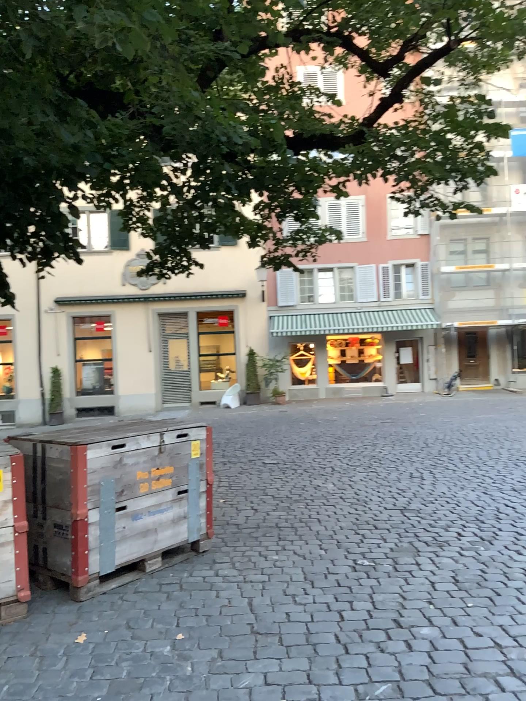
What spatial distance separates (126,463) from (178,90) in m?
2.81

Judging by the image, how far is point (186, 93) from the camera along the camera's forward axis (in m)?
4.52

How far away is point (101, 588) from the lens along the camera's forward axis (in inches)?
143

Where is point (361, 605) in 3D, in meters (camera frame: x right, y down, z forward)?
(0.57, 1.50, 3.34)

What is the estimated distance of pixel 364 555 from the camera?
4.14m

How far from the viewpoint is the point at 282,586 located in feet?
12.0

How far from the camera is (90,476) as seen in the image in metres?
3.64

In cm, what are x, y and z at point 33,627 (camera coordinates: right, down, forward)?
(-124, 154, 317)

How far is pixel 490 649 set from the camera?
112 inches

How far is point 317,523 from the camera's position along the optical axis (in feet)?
16.2

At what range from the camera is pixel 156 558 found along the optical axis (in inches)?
161

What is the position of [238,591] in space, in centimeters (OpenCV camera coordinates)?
(-14, 152, 357)

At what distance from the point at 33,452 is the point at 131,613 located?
1.17m

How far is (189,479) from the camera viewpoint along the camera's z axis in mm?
4301

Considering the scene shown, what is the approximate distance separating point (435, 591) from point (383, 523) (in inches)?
54.7

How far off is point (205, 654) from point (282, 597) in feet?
2.43
